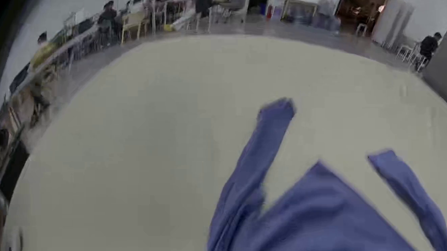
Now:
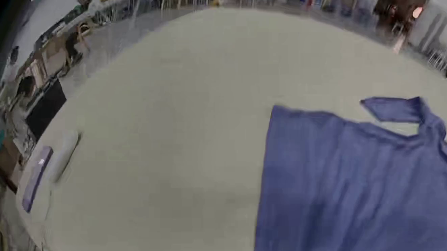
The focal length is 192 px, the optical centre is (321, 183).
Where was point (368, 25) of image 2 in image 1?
[330, 28]
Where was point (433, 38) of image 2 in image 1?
[398, 33]
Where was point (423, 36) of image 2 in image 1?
[388, 33]
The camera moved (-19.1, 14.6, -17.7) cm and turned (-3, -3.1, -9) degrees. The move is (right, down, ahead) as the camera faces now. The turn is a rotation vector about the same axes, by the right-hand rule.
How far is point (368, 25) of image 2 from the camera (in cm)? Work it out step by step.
Match in image 1: (330, 28)
Lens distortion: too large to triangulate
Depth by eye: about 439.0 cm
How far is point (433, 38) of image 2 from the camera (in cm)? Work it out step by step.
Match in image 1: (398, 33)
Lens distortion: too large to triangulate
Depth by eye: about 428.8 cm
